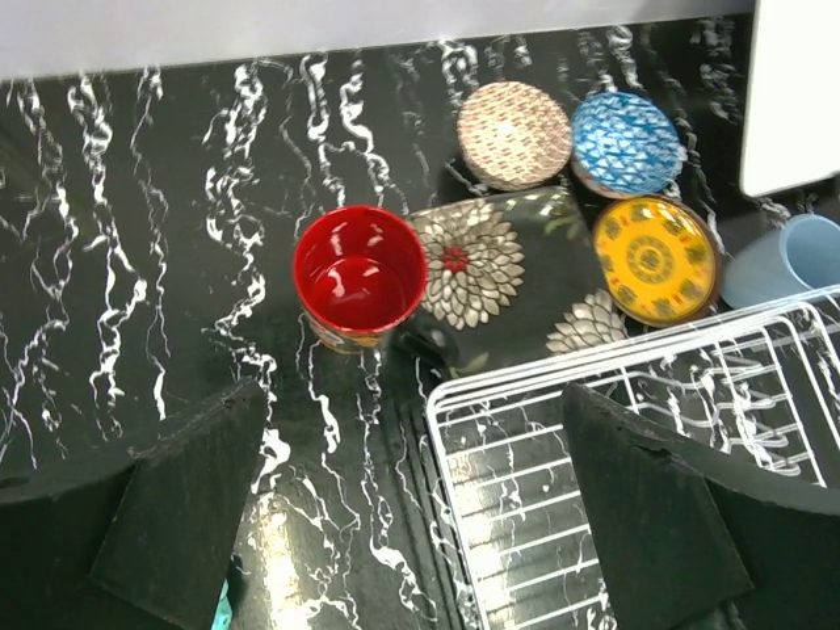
Tell me the width of the beige-brown patterned bowl at [515, 130] in the real world. Use cm. -> 11.3
Set the gripper width for the blue bowl at [625, 143]: how wide is it? Use cm. -> 11.3
Give me the direct distance from the light blue cup at [768, 274] to the beige-brown patterned bowl at [515, 130]. Use cm. -> 28.3
